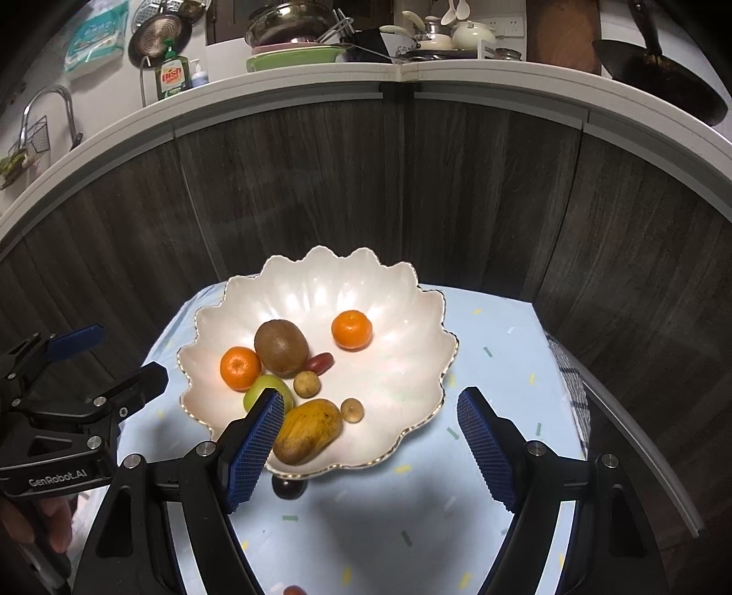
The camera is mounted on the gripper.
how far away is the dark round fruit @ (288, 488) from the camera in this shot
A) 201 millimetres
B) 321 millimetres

A

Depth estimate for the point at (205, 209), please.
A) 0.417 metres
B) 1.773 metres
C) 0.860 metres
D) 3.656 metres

A

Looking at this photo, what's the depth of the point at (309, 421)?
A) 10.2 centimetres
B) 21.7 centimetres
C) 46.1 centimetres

B

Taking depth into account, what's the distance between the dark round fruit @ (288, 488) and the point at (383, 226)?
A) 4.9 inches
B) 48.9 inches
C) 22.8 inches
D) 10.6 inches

C

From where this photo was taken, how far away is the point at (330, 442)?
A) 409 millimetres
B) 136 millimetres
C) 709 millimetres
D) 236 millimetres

D

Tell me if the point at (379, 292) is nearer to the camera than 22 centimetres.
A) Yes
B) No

B

